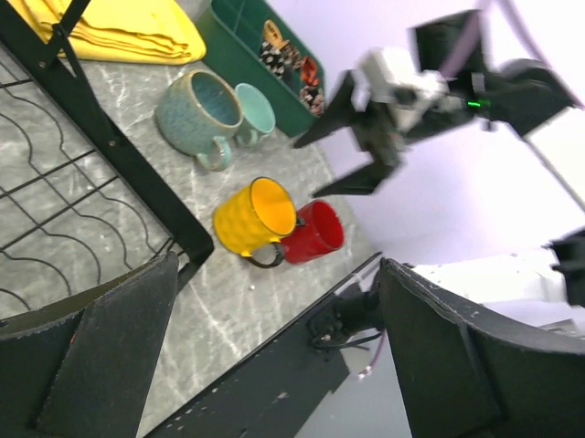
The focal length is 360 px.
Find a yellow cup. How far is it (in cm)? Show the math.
Location: (269, 209)
Endpoints: (238, 254), (277, 184)
Size in the image = sqrt((277 - 238)**2 + (254 - 184)**2) = 80 px
Real size ~ 11.5 cm
Distance = focal length * real size / size in the image = 360 * 11.5 / 80 = 51.8 cm
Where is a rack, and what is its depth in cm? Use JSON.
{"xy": [88, 210], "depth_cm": 37.9}
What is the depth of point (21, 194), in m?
0.336
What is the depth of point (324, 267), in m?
0.678
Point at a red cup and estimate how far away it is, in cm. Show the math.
Location: (317, 236)
Endpoints: (301, 209), (319, 256)
Size in the image = sqrt((319 - 301)**2 + (256 - 209)**2) = 50 px
Real size ~ 7.9 cm
Distance = focal length * real size / size in the image = 360 * 7.9 / 50 = 56.9 cm
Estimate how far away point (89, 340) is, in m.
0.085
